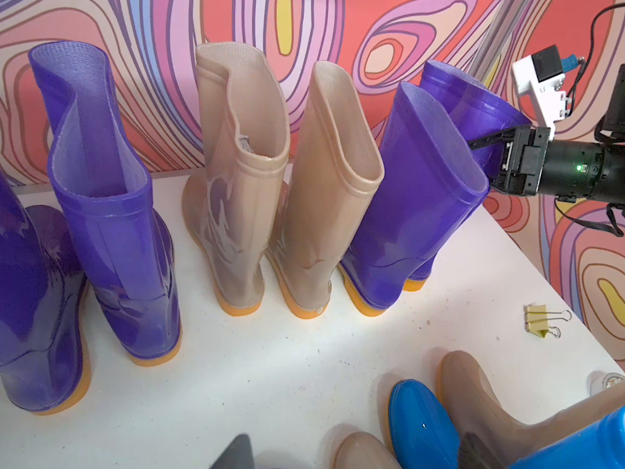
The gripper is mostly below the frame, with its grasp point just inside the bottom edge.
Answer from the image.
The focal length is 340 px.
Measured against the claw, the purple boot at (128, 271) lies left.
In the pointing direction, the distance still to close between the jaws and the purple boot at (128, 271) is 15 cm.
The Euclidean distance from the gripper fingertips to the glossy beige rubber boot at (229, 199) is 25 cm.
